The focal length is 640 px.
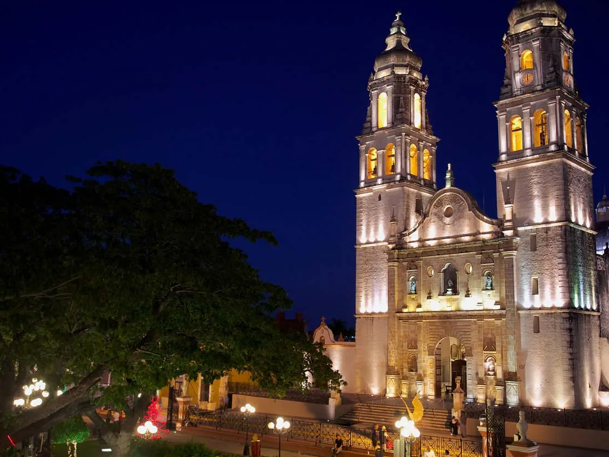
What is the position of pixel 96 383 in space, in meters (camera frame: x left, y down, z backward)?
(5.07, 3.79, -16.20)

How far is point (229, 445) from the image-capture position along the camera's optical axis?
29.2 meters

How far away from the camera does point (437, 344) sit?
39144 mm

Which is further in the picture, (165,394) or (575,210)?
(165,394)

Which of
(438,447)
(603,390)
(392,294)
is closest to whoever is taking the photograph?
(438,447)

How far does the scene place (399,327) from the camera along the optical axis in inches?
1607

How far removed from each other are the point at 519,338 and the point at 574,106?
14.2 m

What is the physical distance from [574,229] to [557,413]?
10.7m

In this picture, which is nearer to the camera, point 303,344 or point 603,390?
point 303,344

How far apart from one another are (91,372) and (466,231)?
27.6 metres

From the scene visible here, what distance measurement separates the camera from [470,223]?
38.5m

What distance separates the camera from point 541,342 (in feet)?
112

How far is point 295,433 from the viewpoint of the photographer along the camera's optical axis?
30.7 meters

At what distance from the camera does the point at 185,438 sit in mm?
32185

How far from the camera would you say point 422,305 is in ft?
132

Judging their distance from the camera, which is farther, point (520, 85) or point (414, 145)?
point (414, 145)

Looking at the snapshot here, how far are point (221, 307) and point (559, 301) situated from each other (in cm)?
2356

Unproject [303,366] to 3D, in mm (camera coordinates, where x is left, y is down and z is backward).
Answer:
(16, 3887, -18261)

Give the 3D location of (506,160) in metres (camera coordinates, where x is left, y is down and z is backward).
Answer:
(-11.97, -4.05, -37.35)

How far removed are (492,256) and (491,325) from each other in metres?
3.98

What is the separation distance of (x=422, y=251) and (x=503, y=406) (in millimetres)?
13358

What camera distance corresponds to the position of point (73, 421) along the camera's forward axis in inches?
979

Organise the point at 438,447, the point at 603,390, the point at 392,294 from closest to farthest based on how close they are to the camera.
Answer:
the point at 438,447
the point at 603,390
the point at 392,294
